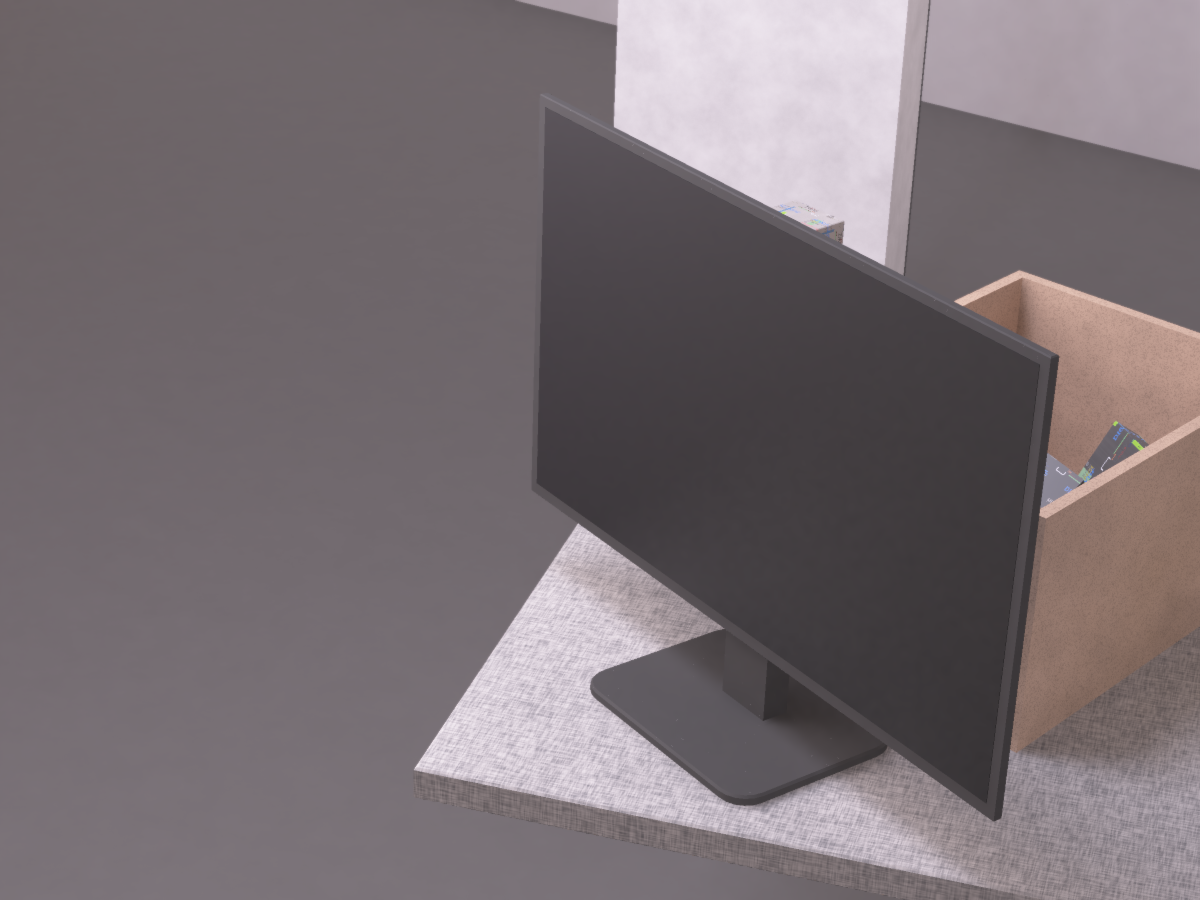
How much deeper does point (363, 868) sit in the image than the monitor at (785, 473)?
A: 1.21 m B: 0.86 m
A

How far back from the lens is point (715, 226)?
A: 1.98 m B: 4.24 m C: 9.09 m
A

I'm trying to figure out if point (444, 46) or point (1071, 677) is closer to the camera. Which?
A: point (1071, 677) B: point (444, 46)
A

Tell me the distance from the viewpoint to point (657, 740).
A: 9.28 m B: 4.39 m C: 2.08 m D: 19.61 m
C

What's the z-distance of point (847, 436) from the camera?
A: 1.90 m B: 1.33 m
A

